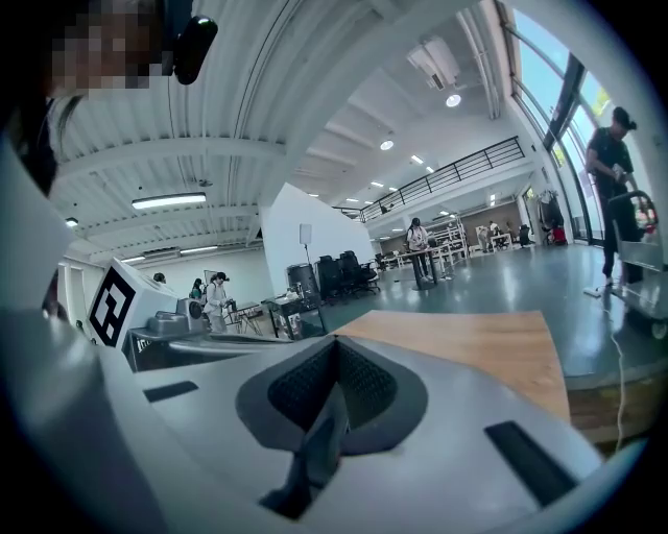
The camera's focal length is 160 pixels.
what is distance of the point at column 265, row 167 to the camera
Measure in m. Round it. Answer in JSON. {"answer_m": 2.19}
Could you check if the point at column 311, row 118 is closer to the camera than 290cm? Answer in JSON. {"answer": true}
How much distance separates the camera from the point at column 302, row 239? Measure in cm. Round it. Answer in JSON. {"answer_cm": 306}
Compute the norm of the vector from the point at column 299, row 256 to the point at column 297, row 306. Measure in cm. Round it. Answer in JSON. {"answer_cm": 215}
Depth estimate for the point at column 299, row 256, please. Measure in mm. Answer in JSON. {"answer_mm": 3779}
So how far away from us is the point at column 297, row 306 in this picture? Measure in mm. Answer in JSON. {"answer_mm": 1789}
